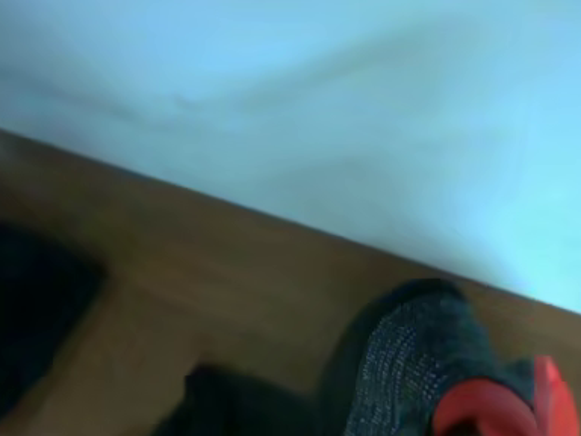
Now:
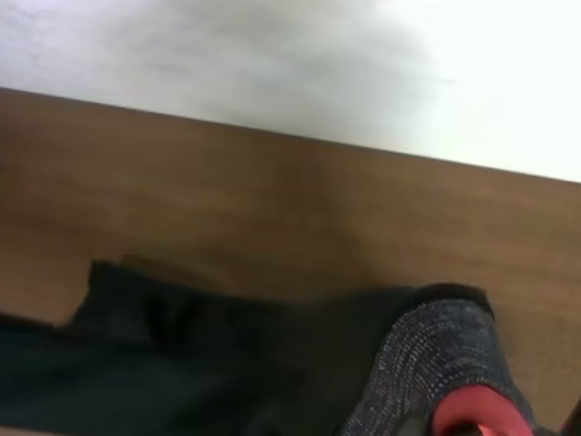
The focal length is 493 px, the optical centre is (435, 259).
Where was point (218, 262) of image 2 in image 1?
[318, 368]
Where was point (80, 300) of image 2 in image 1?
[186, 383]
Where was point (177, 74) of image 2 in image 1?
[318, 193]
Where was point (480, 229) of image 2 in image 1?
[575, 377]
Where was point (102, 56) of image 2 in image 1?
[257, 169]
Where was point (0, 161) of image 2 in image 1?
[144, 241]
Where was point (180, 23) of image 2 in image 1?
[339, 157]
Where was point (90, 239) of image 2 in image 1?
[205, 326]
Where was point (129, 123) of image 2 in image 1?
[259, 224]
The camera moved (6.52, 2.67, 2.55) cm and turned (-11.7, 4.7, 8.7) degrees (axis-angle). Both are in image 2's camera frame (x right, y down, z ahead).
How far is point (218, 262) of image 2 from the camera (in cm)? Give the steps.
Match in image 1: (318, 368)
Lens distortion: small
With the camera's turn undone = (318, 368) rotated by (11.7, -4.7, -8.7) degrees = (289, 286)
Parallax in x = 289 - 218 = 71 px
Pixels from centre = 289 - 435 = -146 px
Depth = (focal length × move right - pixels from centre × move ahead) / parallax = (493 × 6.52 - (-146) × 2.55) / 71 = (3214.36 - (-372.3)) / 71 = 3586.66 / 71 = 50.5 cm
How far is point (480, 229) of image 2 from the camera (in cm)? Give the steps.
Match in image 1: (575, 377)
Lens distortion: small
With the camera's turn undone = (575, 377) rotated by (11.7, -4.7, -8.7) degrees = (538, 255)
Parallax in x = 538 - 480 = 58 px
Pixels from centre = 538 - 435 = 103 px
Depth = (focal length × move right - pixels from centre × move ahead) / parallax = (493 × 6.52 - 103 × 2.55) / 58 = (3214.36 - 262.65) / 58 = 2951.71 / 58 = 50.9 cm
